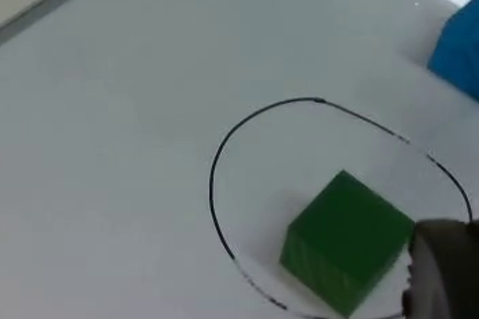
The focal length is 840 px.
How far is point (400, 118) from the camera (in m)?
0.549
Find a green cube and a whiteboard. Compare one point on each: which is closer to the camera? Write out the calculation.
Green cube: at (344, 241), depth ~ 44.5 cm
Whiteboard: at (13, 214), depth ~ 52.2 cm
Compare the depths: 44.5 < 52.2
Closer to the camera: green cube
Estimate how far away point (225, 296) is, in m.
0.481
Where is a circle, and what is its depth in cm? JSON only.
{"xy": [281, 155], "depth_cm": 53.7}
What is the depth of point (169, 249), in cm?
50.1
